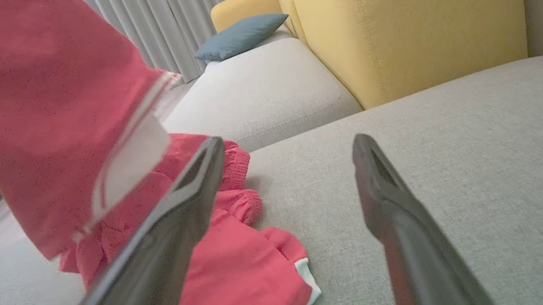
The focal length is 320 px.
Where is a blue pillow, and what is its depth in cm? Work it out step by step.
Location: (236, 39)
Edges: (202, 59), (282, 13)
Size in pixels = sqrt((282 - 202)**2 + (59 - 13)**2) = 92 px
True size ~ 52.7 cm
Distance from the camera = focal length * true size / size in pixels = 320 * 52.7 / 92 = 183.3 cm
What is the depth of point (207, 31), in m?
3.648
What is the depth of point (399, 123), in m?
0.395
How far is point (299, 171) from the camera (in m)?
0.370
